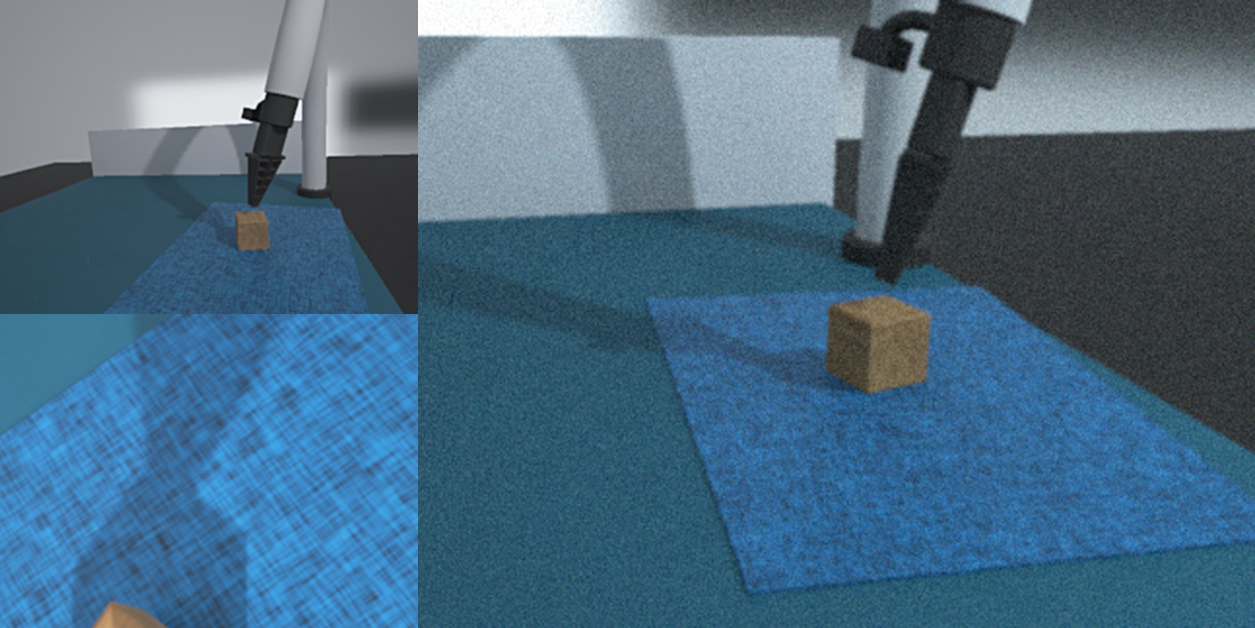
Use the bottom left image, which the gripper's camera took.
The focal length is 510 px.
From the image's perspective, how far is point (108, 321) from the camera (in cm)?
25.9

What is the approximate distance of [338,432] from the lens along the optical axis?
22.6 centimetres

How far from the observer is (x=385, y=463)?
0.722 ft

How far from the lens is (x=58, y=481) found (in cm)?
23.2

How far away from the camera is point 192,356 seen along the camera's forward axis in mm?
245

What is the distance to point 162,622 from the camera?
0.21 metres

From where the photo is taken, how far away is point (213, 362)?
9.57 inches

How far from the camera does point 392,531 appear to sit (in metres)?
0.21

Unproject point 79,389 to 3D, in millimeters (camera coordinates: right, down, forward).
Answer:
(-62, -39, 246)

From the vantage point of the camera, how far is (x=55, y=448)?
9.35 inches
